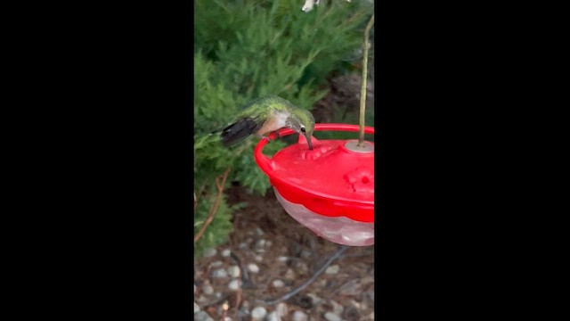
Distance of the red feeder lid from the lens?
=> 30.6 inches
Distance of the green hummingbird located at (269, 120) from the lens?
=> 31.2 inches
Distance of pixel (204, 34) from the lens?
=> 33.0 inches
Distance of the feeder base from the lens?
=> 32.0 inches
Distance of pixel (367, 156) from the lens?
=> 30.9 inches
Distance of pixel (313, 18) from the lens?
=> 33.2 inches
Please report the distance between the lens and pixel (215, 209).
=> 35.0 inches
